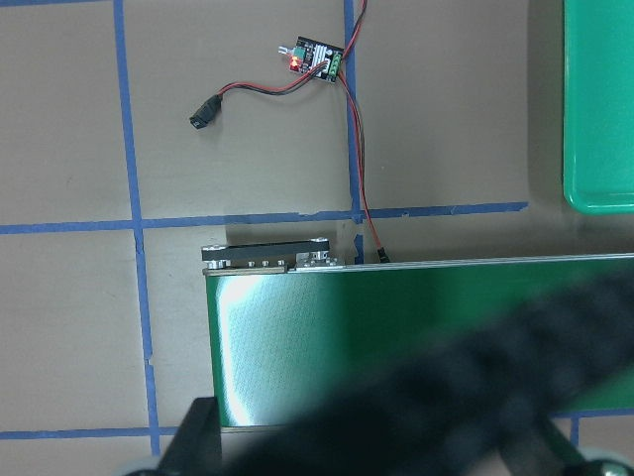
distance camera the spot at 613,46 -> 18.9 inches.
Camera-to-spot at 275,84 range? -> 19.2 inches.
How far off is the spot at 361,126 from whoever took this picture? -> 19.3 inches.
